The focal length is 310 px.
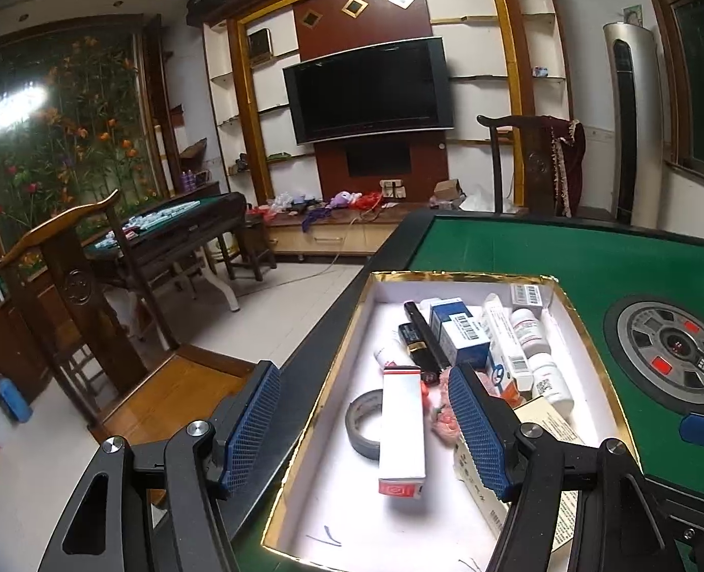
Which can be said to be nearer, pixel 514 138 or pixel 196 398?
pixel 196 398

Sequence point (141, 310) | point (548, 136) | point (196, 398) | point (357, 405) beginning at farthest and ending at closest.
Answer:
point (141, 310) → point (548, 136) → point (196, 398) → point (357, 405)

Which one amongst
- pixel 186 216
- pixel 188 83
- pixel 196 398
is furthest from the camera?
pixel 188 83

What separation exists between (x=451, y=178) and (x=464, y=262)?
1.91 m

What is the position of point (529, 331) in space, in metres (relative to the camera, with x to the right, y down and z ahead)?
(0.162, 0.041, 0.253)

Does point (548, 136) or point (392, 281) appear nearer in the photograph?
point (392, 281)

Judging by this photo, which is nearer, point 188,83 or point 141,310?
point 141,310

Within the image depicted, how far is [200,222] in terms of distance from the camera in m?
1.47

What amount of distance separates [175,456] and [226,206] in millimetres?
1766

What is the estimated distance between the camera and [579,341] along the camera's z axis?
0.24m

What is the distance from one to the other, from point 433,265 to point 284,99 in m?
2.49

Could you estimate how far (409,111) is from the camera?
1.91m

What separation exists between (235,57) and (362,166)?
5.276 ft

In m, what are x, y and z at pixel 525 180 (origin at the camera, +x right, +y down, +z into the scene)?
(0.685, -0.424, 1.064)

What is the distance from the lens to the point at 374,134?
85.80 inches

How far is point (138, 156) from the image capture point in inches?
91.34

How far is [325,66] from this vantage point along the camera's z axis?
1928mm

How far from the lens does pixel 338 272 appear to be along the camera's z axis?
7.348 ft

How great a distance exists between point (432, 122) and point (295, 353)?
6.728ft

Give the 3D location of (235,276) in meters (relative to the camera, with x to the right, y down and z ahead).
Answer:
(-0.959, -0.078, 2.455)

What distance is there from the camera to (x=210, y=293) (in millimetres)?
2260

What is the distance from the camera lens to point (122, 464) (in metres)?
0.05

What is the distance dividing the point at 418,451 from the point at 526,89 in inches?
88.07
